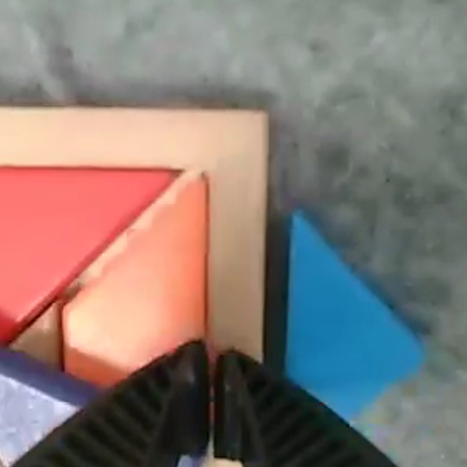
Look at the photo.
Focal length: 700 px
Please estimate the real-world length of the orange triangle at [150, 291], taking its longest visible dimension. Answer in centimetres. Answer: 3 centimetres
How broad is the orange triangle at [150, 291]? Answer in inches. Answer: 1 inch
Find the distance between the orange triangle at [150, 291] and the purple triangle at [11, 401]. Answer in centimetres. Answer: 3 centimetres
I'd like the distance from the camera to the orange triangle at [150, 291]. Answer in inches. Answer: 5 inches
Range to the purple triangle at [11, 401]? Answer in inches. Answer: 5 inches
